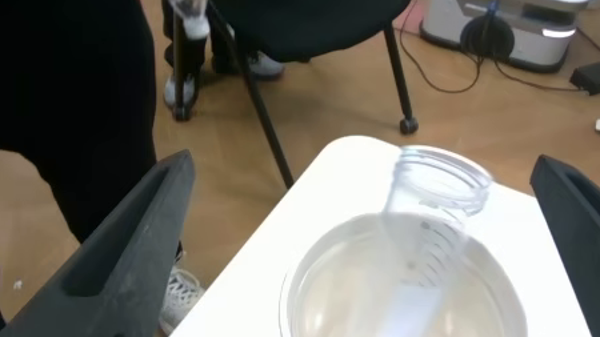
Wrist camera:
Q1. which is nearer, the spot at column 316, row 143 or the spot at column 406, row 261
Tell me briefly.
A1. The spot at column 406, row 261, it seems.

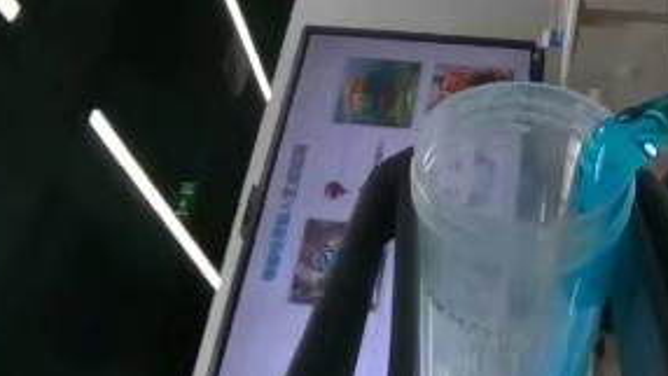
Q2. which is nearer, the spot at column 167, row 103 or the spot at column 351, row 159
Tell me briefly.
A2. The spot at column 351, row 159, it seems.

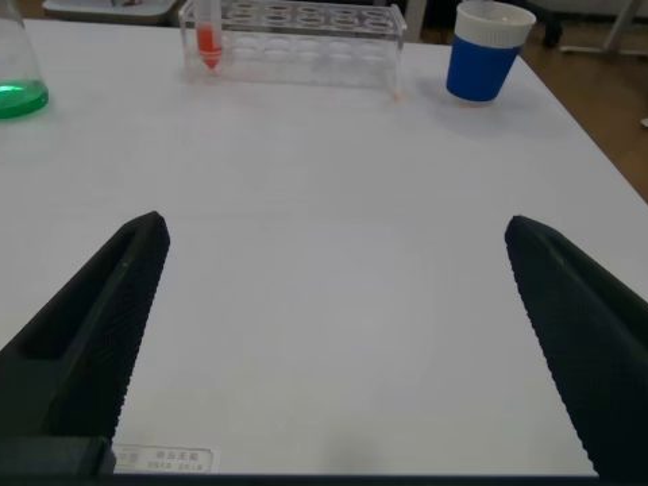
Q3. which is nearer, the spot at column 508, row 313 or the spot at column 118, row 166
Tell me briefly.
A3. The spot at column 508, row 313, it seems.

